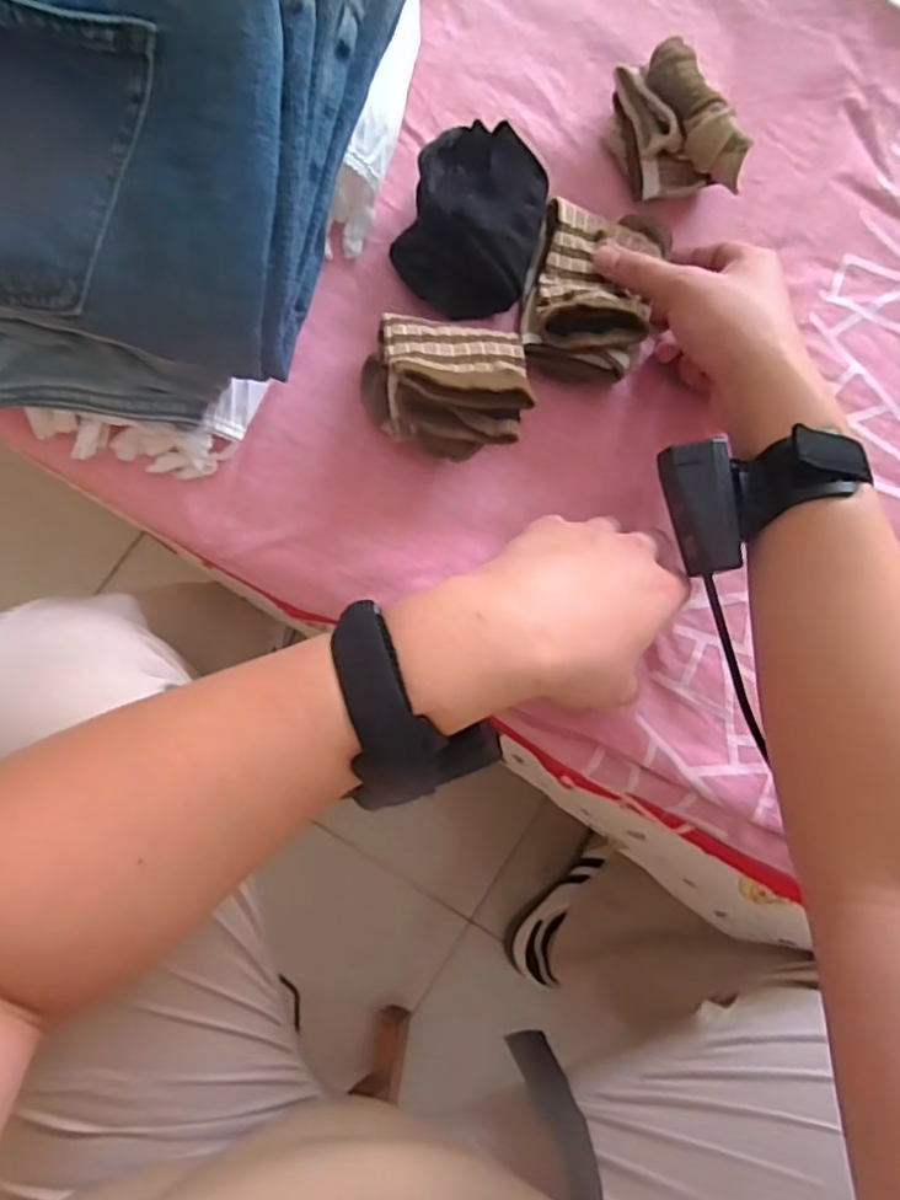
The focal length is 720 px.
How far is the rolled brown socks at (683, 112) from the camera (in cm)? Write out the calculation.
Edge pixels: (675, 36), (675, 200)
True size: about 10.2 cm
Size in the image = 200 - 36 = 164 px
Depth = focal length * true size / size in the image = 720 * 10.2 / 164 = 44.8 cm
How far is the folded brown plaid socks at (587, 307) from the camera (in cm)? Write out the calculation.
Edge pixels: (604, 217), (569, 383)
True size: about 10.3 cm
Size in the image = sqrt((604 - 569)^2 + (383 - 217)^2) = 170 px
Depth = focal length * true size / size in the image = 720 * 10.3 / 170 = 43.6 cm
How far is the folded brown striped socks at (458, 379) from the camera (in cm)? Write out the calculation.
Edge pixels: (360, 390), (532, 390)
True size: about 9.8 cm
Size in the image = 532 - 360 = 172 px
Depth = focal length * true size / size in the image = 720 * 9.8 / 172 = 41.0 cm
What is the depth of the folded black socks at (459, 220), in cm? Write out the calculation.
Edge pixels: (474, 121), (473, 320)
True size: about 11.9 cm
Size in the image = sqrt((474 - 473)^2 + (320 - 121)^2) = 199 px
Depth = focal length * true size / size in the image = 720 * 11.9 / 199 = 43.1 cm
